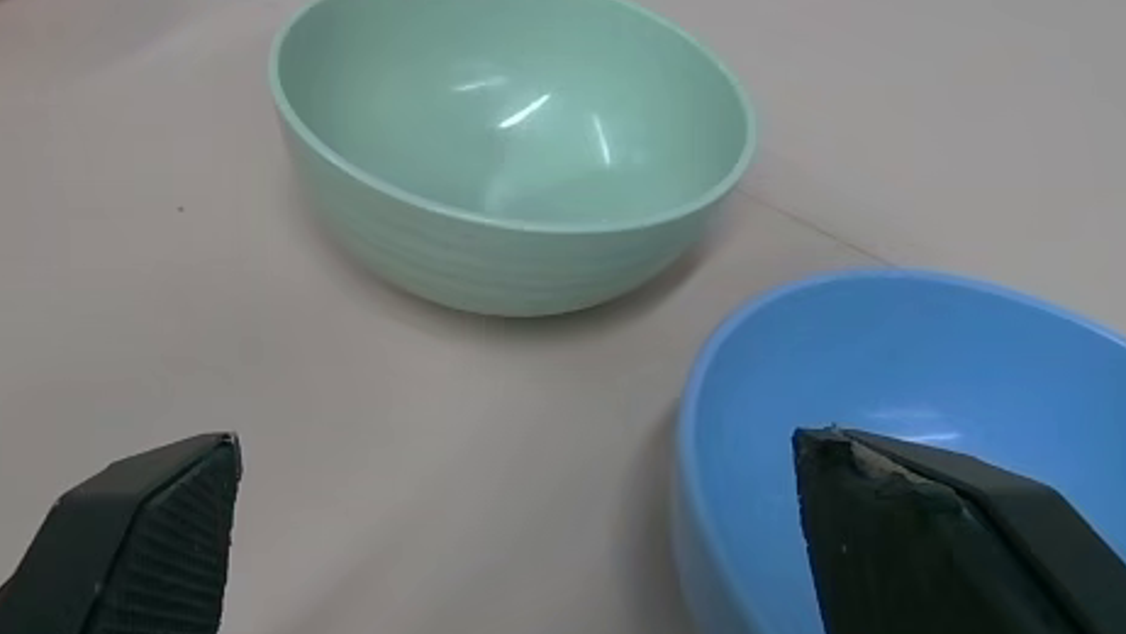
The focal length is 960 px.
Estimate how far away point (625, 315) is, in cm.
28.5
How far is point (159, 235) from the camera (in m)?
0.287
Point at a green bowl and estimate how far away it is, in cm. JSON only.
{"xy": [513, 140], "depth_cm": 30.5}
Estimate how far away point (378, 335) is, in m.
0.268
